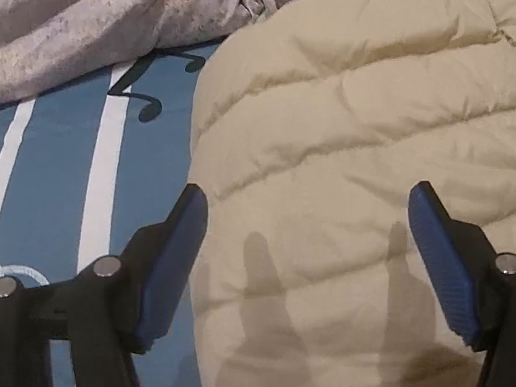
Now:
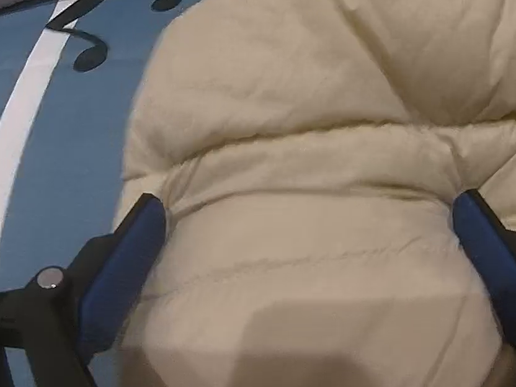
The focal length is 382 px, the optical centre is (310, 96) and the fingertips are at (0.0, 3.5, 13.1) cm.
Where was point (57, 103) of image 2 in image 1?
[133, 148]
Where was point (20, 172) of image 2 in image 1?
[116, 201]
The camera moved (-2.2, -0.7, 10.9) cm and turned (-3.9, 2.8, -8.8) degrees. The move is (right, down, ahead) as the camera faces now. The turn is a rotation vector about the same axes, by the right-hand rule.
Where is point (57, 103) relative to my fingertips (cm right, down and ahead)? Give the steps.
Match in image 1: (133, 148)
Lens distortion: too large to triangulate
Estimated depth ≈ 19.0 cm
Right of the camera ≈ -15.0 cm
Down from the camera ≈ 0.4 cm
From the fingertips = (right, down, depth) - fingertips = (-15.0, 0.4, 19.0) - (0.0, 3.5, 13.1) = (-15.0, -3.1, 5.9) cm
Is that point where the fingertips would close? no
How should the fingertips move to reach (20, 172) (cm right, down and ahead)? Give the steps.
Match in image 1: (116, 201)
Lens distortion: too large to triangulate
Estimated depth ≈ 15.7 cm
Right of the camera ≈ -15.4 cm
Down from the camera ≈ 4.0 cm
From the fingertips = (right, down, depth) - fingertips = (-15.4, 4.0, 15.7) - (0.0, 3.5, 13.1) = (-15.4, 0.5, 2.6) cm
Is that point where the fingertips would close? no
